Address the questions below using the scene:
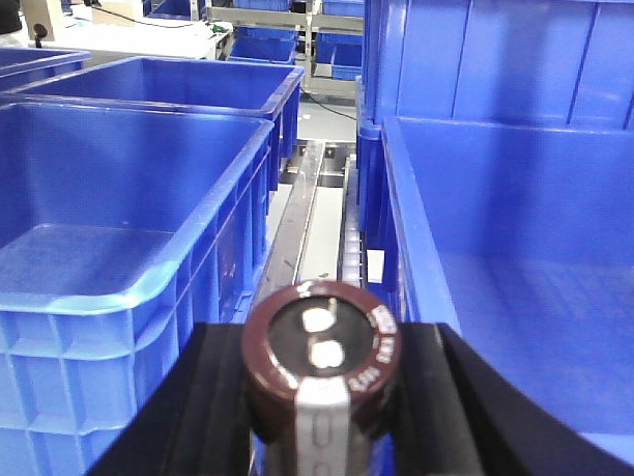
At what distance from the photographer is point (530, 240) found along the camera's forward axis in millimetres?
605

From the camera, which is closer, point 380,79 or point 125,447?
point 125,447

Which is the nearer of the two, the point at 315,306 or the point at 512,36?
the point at 315,306

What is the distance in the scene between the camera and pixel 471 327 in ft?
1.655

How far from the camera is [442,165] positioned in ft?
1.895

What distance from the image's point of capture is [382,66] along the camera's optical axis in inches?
21.89

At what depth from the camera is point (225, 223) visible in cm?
37.9

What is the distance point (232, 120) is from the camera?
1.895 feet

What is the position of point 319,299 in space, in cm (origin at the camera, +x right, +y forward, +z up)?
(0.0, 10.3, -1.2)

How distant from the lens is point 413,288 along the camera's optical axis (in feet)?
0.820

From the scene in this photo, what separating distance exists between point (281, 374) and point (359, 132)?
54.3 centimetres

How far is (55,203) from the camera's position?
2.078ft

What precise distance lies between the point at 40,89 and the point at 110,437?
555 mm

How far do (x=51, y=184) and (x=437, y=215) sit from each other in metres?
0.465

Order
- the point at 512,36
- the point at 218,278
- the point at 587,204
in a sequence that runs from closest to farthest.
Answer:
the point at 218,278 < the point at 512,36 < the point at 587,204

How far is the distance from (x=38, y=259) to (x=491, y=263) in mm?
515

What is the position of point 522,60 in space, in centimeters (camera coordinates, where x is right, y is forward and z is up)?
(21.8, 54.1, 18.9)

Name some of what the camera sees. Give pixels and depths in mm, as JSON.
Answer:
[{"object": "cylindrical capacitor", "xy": [320, 345], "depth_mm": 93}]
